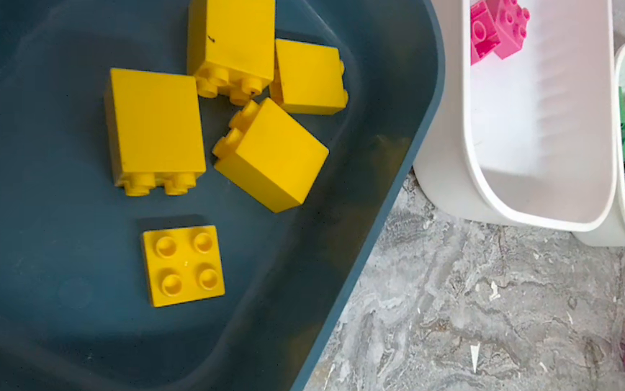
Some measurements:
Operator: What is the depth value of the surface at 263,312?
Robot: 248 millimeters.
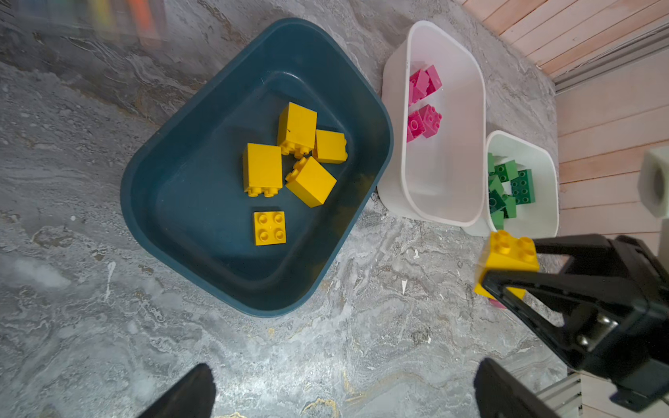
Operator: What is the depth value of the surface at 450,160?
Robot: 430 millimeters.
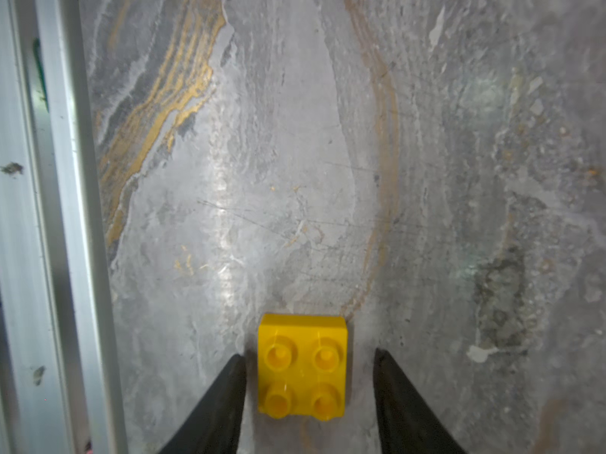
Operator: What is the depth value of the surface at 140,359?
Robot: 104 millimeters.
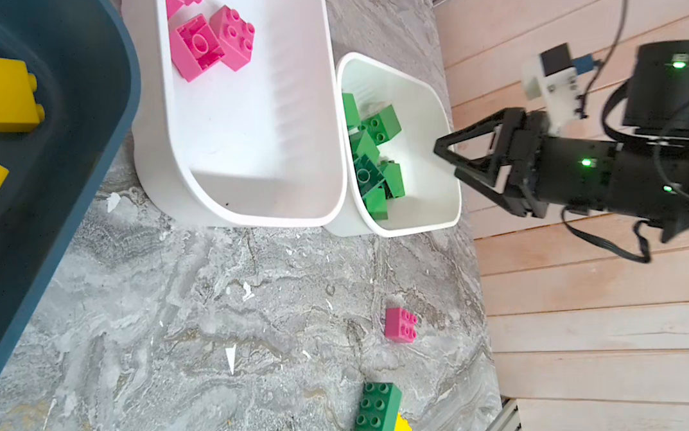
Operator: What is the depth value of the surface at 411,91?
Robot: 529 millimeters.
